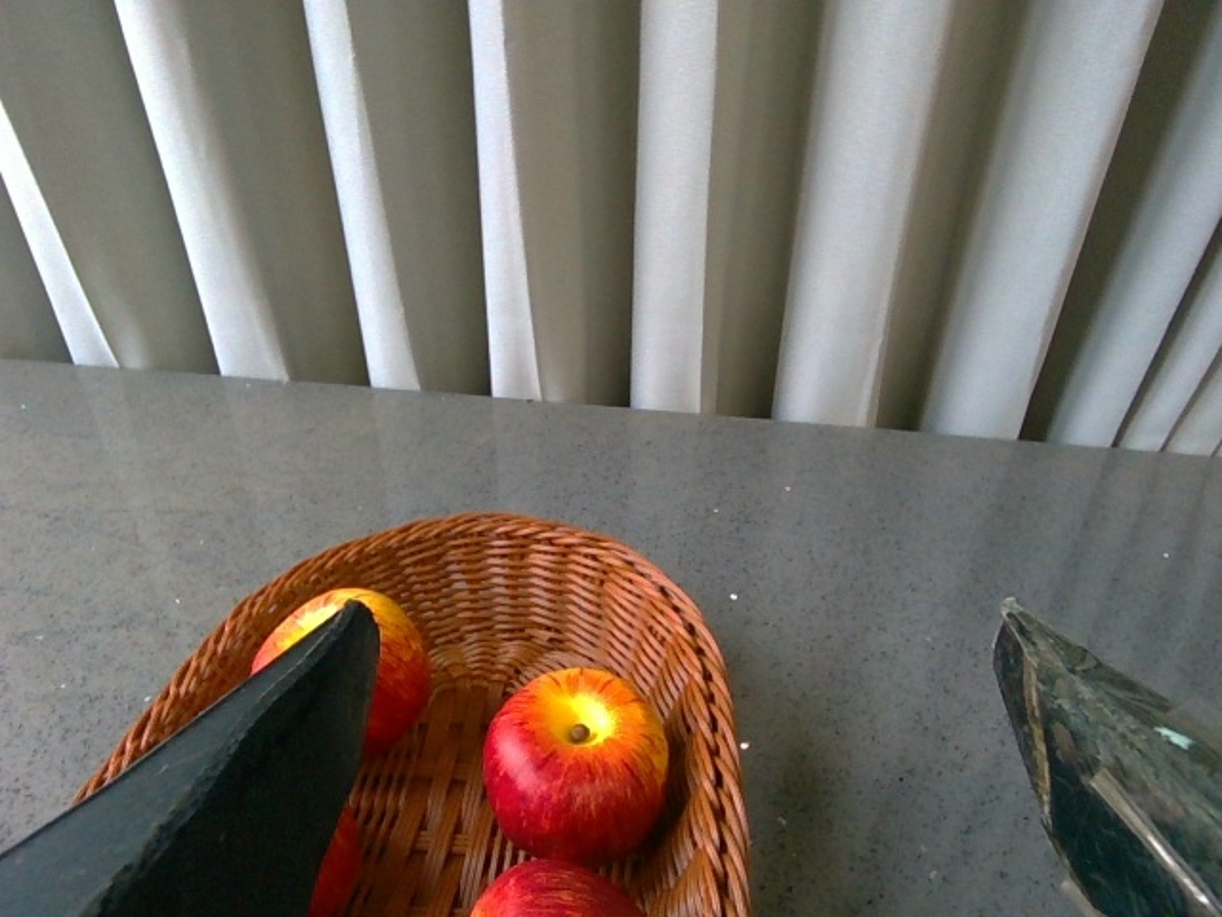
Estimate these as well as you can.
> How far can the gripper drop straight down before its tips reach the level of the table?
I'd estimate 24.6 centimetres.
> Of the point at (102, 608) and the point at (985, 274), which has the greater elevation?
The point at (985, 274) is higher.
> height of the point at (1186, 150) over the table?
Its height is 23.6 centimetres.
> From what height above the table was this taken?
It's 31.7 centimetres up.
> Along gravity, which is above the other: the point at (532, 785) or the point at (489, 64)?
It's the point at (489, 64).
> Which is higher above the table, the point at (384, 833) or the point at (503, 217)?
It's the point at (503, 217).
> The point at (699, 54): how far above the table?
Its height is 28.9 centimetres.
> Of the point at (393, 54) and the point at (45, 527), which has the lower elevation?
The point at (45, 527) is lower.
